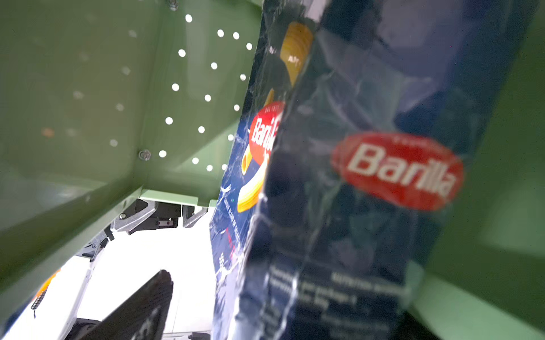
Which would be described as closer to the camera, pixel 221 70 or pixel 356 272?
pixel 356 272

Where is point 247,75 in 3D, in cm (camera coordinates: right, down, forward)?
(-1.3, -9.0, 19.4)

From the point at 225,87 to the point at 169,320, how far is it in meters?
0.785

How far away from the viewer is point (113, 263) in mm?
674

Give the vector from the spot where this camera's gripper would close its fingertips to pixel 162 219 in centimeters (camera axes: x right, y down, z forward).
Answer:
(-18.7, 3.8, 27.0)

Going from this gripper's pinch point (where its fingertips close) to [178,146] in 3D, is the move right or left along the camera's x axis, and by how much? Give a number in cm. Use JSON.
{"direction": "left", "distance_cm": 7.8}

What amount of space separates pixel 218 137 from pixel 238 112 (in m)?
0.031

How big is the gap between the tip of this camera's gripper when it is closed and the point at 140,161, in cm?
14.7

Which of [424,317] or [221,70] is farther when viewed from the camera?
[221,70]

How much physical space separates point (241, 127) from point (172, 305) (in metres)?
0.790

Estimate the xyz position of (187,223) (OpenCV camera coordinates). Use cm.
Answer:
(-14.2, 9.8, 37.1)

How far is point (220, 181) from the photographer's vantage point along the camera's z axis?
0.648 ft

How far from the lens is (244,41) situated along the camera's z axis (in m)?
0.189

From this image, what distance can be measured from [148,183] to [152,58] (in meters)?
0.105

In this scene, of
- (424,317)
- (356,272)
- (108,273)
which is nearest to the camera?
(356,272)

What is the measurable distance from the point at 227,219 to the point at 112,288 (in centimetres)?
81.7

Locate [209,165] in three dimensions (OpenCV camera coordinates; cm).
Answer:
(-5.3, -0.5, 19.4)

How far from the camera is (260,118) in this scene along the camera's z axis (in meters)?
0.127

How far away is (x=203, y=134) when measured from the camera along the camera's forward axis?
0.621 ft

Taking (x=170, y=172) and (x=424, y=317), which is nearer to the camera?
(x=424, y=317)

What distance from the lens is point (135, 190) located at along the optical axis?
16.4 cm

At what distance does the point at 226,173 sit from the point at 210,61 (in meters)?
0.102

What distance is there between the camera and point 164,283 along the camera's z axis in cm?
8.6

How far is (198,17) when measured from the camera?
0.176m

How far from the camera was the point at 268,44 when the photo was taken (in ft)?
0.456

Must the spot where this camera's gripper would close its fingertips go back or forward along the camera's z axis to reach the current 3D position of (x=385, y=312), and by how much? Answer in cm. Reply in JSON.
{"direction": "back", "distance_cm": 4.1}

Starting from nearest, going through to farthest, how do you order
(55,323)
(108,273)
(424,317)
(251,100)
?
(424,317), (251,100), (55,323), (108,273)
